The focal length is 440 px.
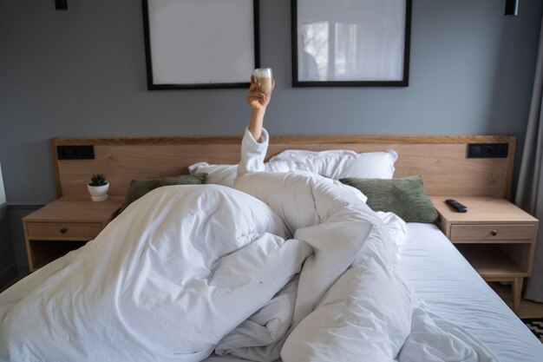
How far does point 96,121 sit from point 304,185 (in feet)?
5.41

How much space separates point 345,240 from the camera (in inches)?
46.5

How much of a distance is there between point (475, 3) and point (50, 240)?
9.14ft

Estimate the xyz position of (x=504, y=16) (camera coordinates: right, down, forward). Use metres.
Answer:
(1.27, -0.90, 2.38)

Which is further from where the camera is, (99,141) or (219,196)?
(99,141)

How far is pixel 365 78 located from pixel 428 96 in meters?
0.38

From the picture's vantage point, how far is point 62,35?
2555mm

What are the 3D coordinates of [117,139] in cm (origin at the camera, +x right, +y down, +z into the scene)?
(-93, -25, 264)

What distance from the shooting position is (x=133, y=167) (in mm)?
2662

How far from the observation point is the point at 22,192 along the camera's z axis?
2.76 m

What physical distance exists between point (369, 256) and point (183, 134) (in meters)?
1.72

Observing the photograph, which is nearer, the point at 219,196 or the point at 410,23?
the point at 219,196

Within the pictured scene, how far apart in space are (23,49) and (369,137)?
6.89 ft

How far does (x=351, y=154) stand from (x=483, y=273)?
0.92 meters

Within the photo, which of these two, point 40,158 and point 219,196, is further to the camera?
point 40,158

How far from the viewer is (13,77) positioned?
2.61 metres

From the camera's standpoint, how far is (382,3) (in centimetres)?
240

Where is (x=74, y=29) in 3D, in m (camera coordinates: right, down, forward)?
(-1.15, -0.88, 2.55)

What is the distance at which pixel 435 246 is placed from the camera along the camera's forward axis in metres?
1.91

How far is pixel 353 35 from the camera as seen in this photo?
96.2 inches

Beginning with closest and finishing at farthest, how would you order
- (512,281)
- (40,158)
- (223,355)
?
1. (223,355)
2. (512,281)
3. (40,158)

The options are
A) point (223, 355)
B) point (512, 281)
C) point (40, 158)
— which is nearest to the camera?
point (223, 355)

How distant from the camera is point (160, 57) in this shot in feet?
8.34
